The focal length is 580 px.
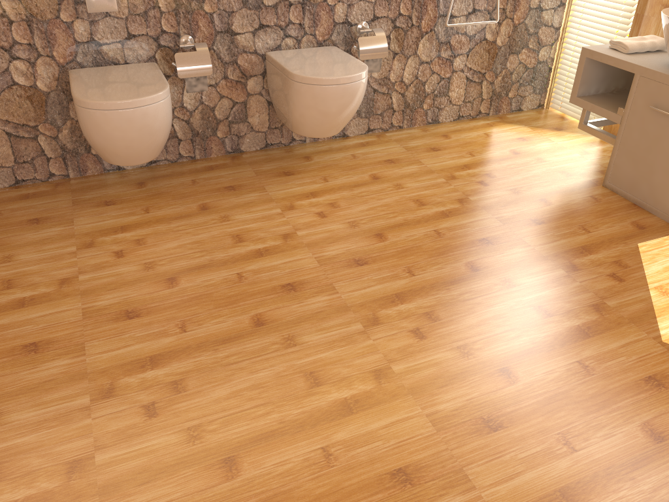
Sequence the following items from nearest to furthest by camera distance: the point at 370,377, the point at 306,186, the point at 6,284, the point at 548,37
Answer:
the point at 370,377
the point at 6,284
the point at 306,186
the point at 548,37

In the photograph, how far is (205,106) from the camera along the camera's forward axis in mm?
2811

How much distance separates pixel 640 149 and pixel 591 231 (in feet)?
1.54

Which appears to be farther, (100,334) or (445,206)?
(445,206)

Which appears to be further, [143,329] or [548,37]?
[548,37]

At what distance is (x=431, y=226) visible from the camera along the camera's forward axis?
243 centimetres

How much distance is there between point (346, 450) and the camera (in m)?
1.47

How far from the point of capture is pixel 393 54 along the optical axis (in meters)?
3.06

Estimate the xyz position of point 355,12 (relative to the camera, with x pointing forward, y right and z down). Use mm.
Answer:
(2863, 102, -1180)

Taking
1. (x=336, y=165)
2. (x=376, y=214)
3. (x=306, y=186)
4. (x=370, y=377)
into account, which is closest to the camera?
(x=370, y=377)

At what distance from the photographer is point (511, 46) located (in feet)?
10.9

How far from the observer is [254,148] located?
302cm

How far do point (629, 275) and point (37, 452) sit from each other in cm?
200

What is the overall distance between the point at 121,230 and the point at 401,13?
176cm

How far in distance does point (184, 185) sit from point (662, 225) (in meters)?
2.11

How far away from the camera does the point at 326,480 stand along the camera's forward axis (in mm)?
1398

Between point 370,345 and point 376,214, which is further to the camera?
point 376,214

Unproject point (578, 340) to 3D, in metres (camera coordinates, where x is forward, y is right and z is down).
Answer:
(1.84, 0.77, 0.28)

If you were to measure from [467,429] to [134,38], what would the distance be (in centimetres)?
212

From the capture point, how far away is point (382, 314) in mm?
1931

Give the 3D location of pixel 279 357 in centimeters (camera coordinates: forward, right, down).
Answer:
(175, -17, 32)

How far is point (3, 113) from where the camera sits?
2483 millimetres

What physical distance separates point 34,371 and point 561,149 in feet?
8.89
